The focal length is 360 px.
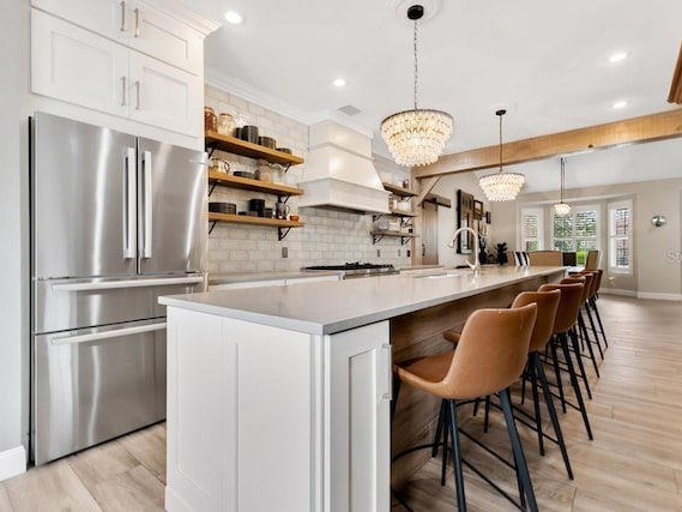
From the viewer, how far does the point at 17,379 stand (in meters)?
1.81

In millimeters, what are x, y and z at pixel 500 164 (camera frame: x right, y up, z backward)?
(2348, 1337, -5136)

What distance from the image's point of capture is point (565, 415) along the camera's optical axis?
7.49 ft

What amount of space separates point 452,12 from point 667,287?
8.40 meters

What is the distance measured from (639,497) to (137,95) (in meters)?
3.32

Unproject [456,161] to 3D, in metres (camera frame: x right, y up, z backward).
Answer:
(1.83, 1.50, -5.57)

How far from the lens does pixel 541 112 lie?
4088mm

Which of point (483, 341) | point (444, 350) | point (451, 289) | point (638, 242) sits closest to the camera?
point (483, 341)

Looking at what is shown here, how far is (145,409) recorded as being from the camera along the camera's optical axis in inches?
87.4

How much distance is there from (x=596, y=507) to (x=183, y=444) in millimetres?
1677

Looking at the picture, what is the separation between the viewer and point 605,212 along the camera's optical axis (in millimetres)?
8556

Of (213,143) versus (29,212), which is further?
(213,143)

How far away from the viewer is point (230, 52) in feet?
9.78

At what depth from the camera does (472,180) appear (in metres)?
8.75

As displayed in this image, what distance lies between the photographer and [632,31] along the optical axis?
2.60m

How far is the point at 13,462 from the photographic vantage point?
177 centimetres

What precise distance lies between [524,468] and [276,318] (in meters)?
1.09

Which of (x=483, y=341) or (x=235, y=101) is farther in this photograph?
(x=235, y=101)

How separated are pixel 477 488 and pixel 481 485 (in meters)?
0.03

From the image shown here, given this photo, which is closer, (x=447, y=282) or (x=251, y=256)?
(x=447, y=282)

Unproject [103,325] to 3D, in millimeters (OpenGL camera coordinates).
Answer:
(-1316, -387, -2045)

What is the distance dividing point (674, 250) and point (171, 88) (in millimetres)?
9505

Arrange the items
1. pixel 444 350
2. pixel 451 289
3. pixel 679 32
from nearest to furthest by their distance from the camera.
pixel 451 289 < pixel 444 350 < pixel 679 32
